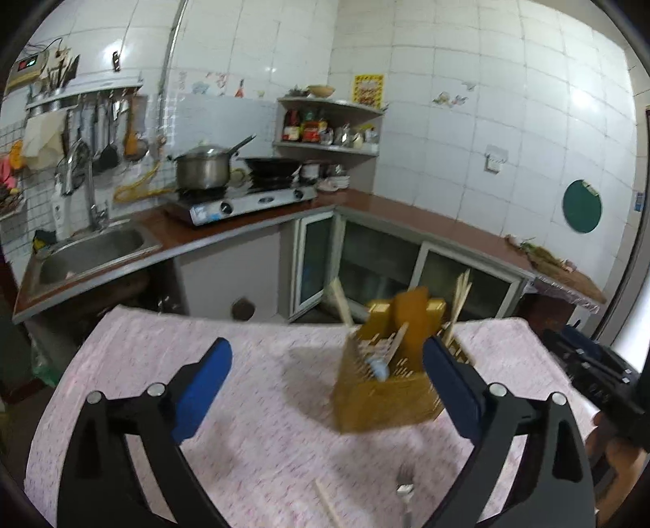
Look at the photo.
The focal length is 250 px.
What is the depth value of pixel x=417, y=421?
29.1 centimeters.

What is the depth value of pixel x=194, y=215?
76.8 centimeters.

What is the depth value of pixel x=341, y=377?
30.2 centimeters.

What is the depth value of pixel x=260, y=218?
98.5 centimeters.

What is the depth value of pixel x=426, y=241?
112.1 centimeters.

What is the depth value of pixel x=241, y=455?
23.0 centimeters.

From pixel x=417, y=421, how far is pixel x=341, y=377?
13.6 centimeters.

